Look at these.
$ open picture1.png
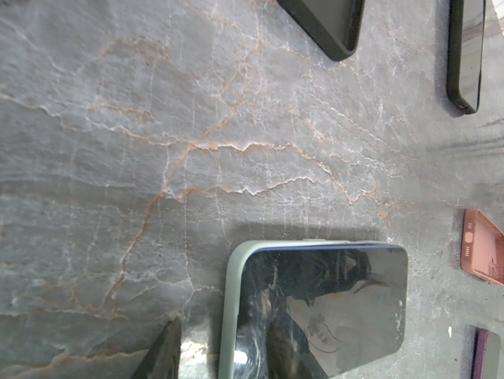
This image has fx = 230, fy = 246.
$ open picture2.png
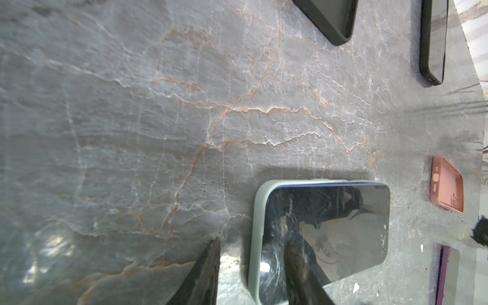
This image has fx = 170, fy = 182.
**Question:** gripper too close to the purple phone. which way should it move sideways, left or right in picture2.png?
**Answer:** left

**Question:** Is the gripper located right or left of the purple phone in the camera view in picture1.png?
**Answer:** left

